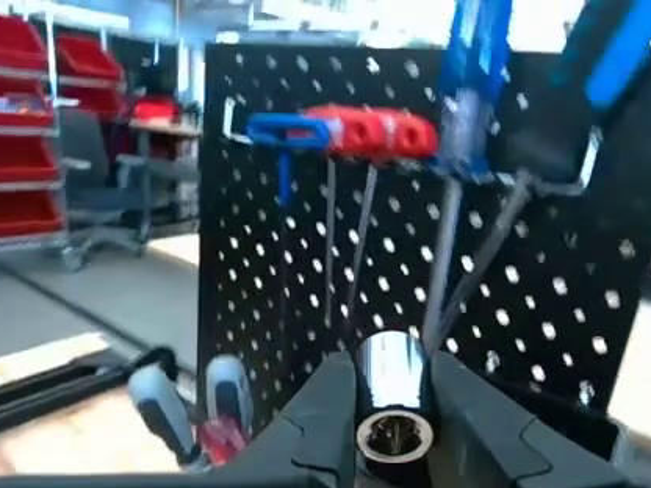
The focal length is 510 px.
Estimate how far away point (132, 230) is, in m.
3.982
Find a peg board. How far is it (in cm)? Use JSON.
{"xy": [540, 330], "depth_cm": 27.5}
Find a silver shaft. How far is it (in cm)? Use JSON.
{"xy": [454, 190], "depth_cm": 26.2}
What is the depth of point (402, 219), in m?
0.304
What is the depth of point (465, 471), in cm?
7.4
